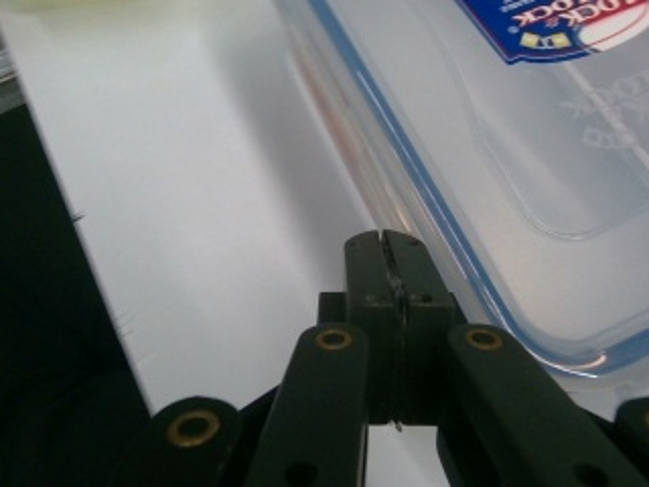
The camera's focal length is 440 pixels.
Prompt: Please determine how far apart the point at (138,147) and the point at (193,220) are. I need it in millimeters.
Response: 44

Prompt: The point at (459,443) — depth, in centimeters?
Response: 6.9

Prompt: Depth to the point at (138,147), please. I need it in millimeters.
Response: 192

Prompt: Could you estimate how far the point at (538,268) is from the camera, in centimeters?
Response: 16.4

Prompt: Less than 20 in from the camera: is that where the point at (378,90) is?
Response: Yep.

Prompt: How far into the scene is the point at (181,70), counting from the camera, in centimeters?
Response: 20.7

